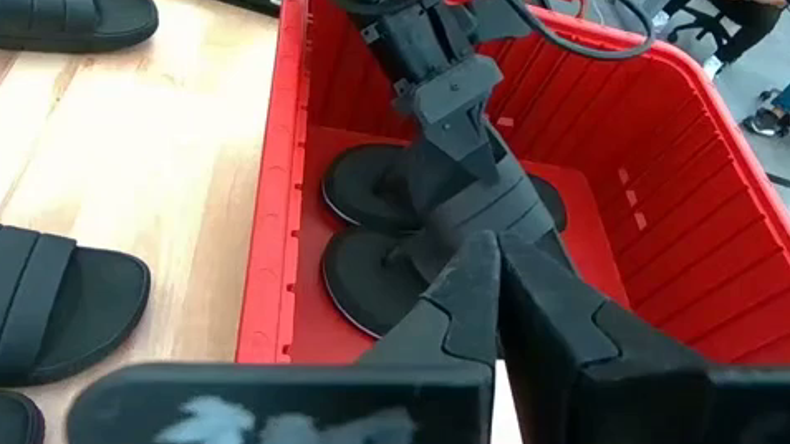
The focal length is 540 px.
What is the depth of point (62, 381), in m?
0.361
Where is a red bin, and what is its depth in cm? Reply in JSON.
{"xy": [683, 241], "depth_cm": 54.3}
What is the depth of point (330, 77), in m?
0.547
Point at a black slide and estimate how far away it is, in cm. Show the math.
Pixel: (28, 300)
Edges: (17, 385), (32, 231)
Span in the image = sqrt((32 - 17)^2 + (385 - 231)^2) = 155 px
Actual span ≈ 9.7 cm
Depth = focal length * actual span / span in the image = 540 * 9.7 / 155 = 33.8 cm
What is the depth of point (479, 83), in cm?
31.6
